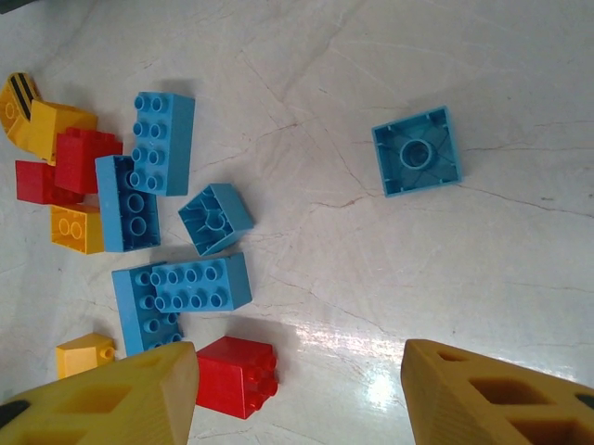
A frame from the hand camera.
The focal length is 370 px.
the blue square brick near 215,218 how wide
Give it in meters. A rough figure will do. 0.04 meters
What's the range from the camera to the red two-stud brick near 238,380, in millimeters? 201 millimeters
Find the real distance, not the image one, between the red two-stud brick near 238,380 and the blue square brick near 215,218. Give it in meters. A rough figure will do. 0.09 meters
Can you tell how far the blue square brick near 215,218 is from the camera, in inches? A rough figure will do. 9 inches
